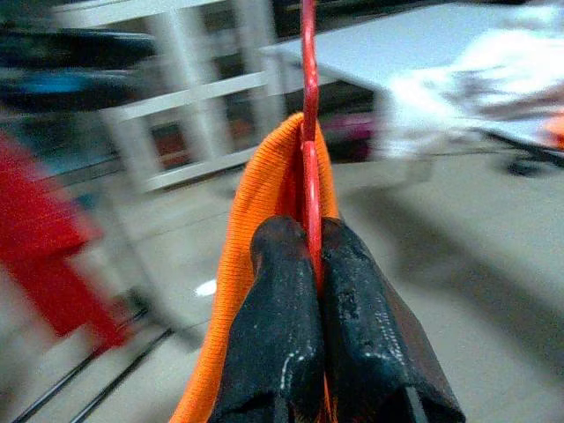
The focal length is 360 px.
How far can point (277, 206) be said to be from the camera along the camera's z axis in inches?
4.30

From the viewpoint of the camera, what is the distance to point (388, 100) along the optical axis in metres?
0.644

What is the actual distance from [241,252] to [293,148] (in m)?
0.035

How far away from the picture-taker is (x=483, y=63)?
541mm

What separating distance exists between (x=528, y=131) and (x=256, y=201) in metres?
0.509

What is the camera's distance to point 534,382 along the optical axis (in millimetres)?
868

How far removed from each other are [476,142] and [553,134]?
114mm

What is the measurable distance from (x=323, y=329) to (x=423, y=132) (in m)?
0.600

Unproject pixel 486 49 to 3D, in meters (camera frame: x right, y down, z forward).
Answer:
(0.332, -0.250, 0.569)

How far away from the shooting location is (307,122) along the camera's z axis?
0.094 m

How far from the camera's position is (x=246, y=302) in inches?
2.55

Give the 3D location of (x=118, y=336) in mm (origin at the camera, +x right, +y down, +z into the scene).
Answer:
(-415, 336, 899)

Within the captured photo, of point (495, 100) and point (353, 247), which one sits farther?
point (495, 100)

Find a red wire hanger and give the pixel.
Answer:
[308,105]

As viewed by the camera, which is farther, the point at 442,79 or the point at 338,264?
the point at 442,79

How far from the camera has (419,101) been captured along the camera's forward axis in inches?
23.60

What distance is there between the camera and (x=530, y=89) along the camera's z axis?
1.549 ft

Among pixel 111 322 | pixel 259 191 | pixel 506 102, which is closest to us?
pixel 259 191
